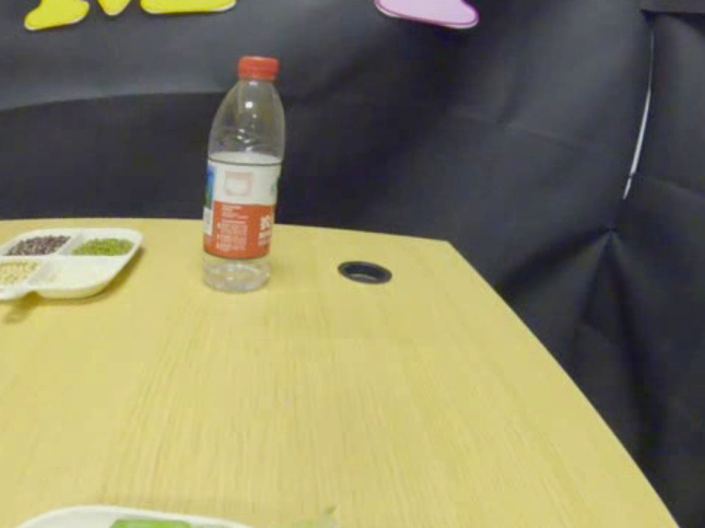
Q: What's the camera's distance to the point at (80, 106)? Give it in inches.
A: From the viewpoint of this photo, the point at (80, 106) is 24.4 inches away.
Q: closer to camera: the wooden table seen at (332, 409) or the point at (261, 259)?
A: Weighing the wooden table seen at (332, 409) against the point at (261, 259) for camera distance, the nearer is the wooden table seen at (332, 409).
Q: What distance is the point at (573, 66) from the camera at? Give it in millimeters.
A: The point at (573, 66) lies at roughly 702 millimeters from the camera.
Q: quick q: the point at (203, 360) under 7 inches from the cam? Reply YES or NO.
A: NO
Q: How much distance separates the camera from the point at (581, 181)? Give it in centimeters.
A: In camera coordinates, the point at (581, 181) has a depth of 76.9 centimeters.
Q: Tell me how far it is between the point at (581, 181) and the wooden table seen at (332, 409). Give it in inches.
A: The distance of the point at (581, 181) from the wooden table seen at (332, 409) is about 28.1 inches.
